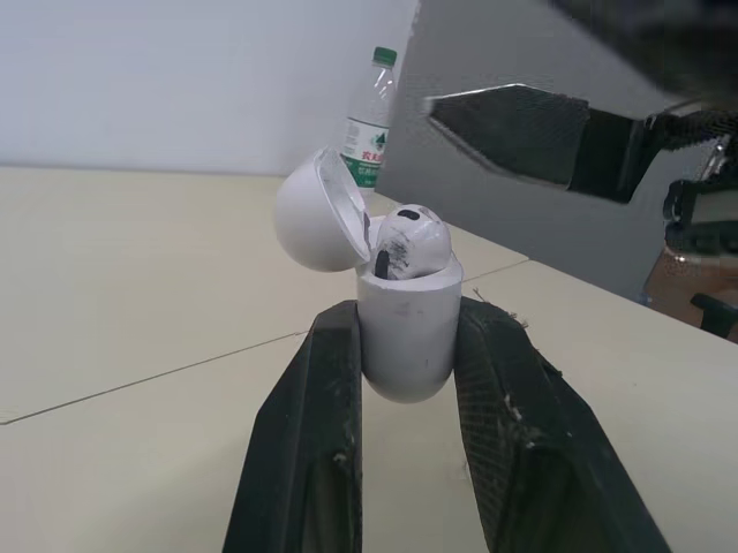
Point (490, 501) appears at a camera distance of 68mm.
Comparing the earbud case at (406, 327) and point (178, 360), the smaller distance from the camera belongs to the earbud case at (406, 327).
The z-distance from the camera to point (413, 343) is 81mm.
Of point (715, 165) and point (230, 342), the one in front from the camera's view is point (715, 165).
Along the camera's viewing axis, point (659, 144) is 131mm out.
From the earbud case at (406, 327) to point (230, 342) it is 231mm.
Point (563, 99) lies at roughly 123mm from the camera.
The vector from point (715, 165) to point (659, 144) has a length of 20mm.
